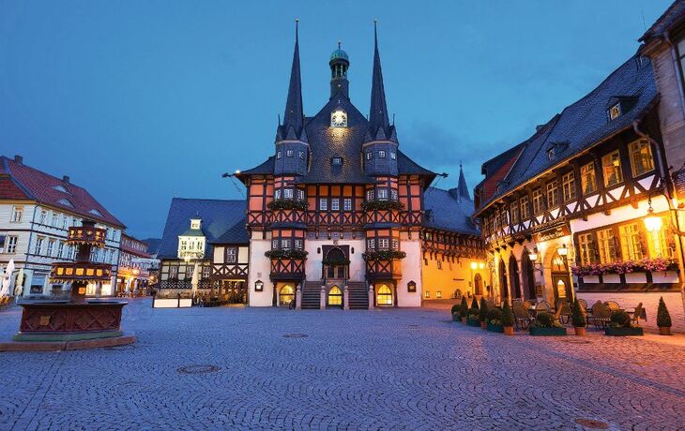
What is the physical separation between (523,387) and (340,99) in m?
37.1

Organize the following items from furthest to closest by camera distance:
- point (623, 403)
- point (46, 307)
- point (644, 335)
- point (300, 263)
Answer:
1. point (300, 263)
2. point (644, 335)
3. point (46, 307)
4. point (623, 403)

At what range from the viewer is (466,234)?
160 ft

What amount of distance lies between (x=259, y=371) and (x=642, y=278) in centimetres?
1482

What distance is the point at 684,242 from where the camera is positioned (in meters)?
13.0

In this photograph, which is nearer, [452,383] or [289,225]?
[452,383]

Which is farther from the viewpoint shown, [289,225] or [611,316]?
[289,225]

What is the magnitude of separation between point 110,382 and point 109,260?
52.4 metres

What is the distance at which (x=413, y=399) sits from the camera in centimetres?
609

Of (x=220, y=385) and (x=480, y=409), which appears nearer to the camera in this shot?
(x=480, y=409)

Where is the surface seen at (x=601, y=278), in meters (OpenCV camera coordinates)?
(11.31, 2.76, 16.97)

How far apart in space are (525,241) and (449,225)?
982 inches

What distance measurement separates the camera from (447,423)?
5.09 m

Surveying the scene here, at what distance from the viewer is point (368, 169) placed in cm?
3441

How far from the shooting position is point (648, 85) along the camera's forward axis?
53.5ft

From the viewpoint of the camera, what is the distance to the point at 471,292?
161 feet

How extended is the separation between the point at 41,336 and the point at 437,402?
10963mm

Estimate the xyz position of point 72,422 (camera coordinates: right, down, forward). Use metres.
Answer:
(-3.52, 2.70, 5.09)

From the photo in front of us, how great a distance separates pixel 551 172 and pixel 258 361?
17.4 metres

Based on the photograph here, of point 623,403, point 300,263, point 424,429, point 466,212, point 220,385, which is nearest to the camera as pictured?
point 424,429

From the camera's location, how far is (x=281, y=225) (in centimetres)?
3262

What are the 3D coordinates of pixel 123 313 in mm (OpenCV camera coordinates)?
(-13460, 6024, 23922)

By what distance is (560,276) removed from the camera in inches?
838
